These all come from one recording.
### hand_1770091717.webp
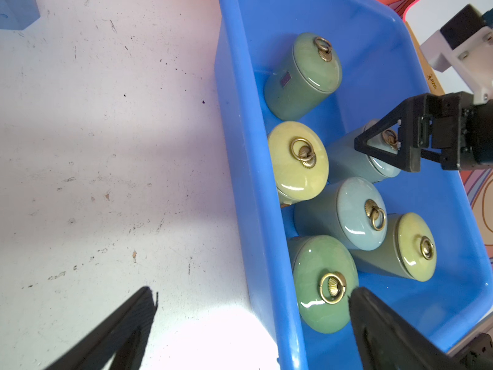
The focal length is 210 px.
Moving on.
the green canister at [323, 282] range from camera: 0.19 meters
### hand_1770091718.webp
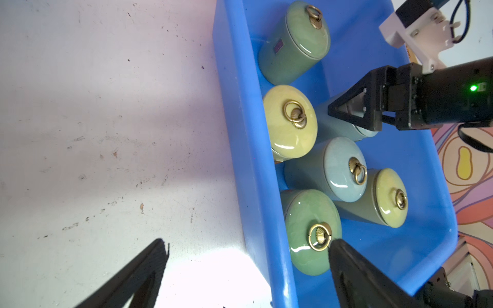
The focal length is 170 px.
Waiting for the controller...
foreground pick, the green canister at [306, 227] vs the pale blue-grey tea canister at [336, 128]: the green canister
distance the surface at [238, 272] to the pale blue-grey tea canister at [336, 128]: 0.24 meters
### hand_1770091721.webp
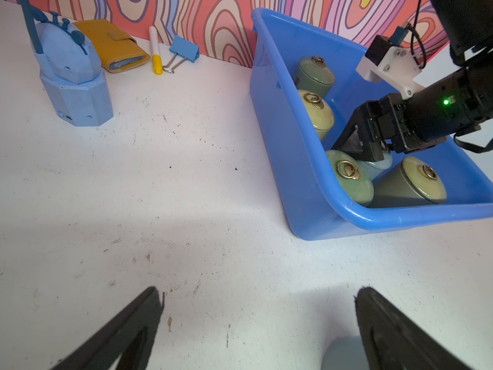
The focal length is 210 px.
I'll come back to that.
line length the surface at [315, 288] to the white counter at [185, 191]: 0.20 meters
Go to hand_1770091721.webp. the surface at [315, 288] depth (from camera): 0.25 meters
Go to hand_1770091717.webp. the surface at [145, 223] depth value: 0.22 meters
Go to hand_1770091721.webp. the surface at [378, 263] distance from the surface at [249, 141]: 0.27 meters
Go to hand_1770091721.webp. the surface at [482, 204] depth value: 0.24 meters
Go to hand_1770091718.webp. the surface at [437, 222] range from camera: 0.24 meters
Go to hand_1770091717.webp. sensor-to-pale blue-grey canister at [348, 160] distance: 0.28 meters
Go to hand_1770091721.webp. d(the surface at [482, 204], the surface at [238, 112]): 0.37 meters
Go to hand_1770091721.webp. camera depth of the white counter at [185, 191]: 0.27 meters
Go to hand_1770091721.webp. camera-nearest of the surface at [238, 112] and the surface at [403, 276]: the surface at [403, 276]
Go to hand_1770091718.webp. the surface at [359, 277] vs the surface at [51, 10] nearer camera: the surface at [359, 277]
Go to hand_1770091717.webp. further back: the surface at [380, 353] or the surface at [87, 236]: the surface at [87, 236]
